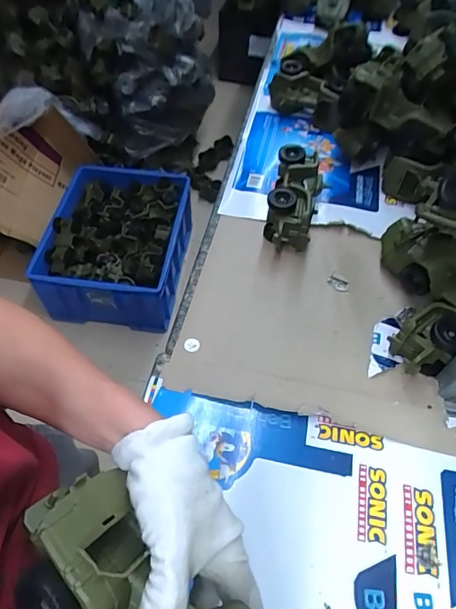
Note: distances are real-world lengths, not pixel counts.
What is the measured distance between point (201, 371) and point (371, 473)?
234 mm

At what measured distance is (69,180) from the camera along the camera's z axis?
1.500 meters

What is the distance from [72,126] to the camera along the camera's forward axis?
1.412 metres

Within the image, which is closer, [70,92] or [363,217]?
[363,217]

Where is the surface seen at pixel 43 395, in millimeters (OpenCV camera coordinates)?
(-135, 67, 318)

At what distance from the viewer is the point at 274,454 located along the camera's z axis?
0.506 metres

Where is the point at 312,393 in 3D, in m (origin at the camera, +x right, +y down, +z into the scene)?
(0.106, 0.112, 0.548)

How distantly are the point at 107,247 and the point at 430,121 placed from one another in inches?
39.30

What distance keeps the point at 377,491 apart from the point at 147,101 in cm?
149.2

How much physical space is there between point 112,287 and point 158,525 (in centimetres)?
104.3

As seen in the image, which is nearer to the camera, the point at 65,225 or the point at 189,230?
the point at 65,225

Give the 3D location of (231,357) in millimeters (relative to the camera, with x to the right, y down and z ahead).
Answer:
(5, 71, 580)

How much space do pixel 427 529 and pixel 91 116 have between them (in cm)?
149.7

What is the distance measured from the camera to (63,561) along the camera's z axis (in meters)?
0.242

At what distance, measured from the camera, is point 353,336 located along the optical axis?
60.1 centimetres

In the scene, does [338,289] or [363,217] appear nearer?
[338,289]

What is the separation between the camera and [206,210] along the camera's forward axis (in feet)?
5.707

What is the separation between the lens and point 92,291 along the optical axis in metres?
1.270

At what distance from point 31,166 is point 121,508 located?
138.5cm

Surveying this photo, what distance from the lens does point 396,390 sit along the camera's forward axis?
0.553 m

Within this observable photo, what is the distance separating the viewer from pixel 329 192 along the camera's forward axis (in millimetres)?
757

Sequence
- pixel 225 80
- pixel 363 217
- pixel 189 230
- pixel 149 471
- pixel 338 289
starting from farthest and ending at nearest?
pixel 225 80
pixel 189 230
pixel 363 217
pixel 338 289
pixel 149 471

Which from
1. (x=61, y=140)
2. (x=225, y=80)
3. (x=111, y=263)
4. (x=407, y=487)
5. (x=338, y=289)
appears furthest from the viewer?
(x=225, y=80)
